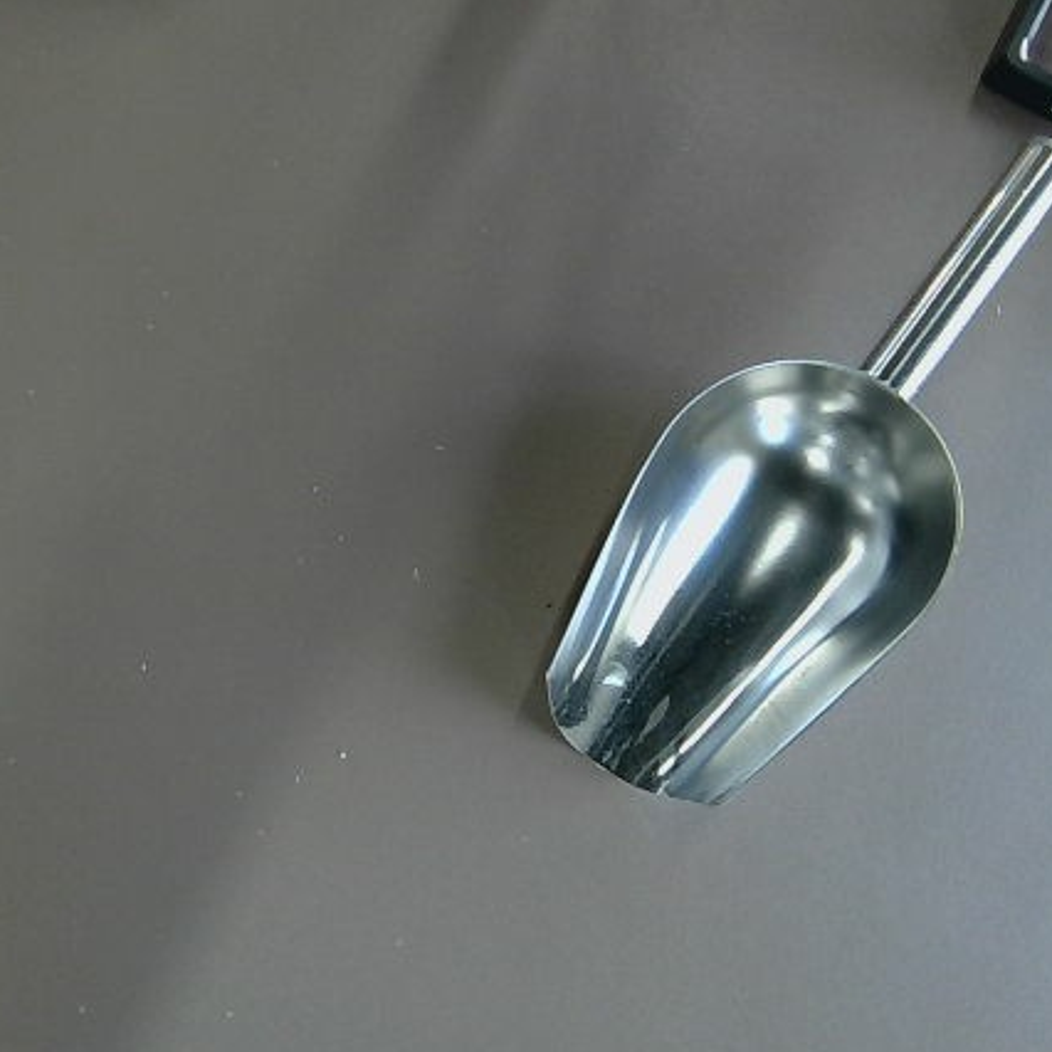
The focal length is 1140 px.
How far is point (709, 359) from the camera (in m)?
0.395
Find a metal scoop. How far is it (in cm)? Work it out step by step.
Pixel: (789, 524)
Endpoints: (717, 385), (959, 530)
Span in pixels = √((959 − 717)² + (530 − 385)²) = 282 px
Physical span ≈ 8.5 cm
Depth = focal length × physical span / span in pixels = 1140 × 8.5 / 282 = 34.4 cm
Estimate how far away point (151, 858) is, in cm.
36.4
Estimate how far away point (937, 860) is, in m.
0.380
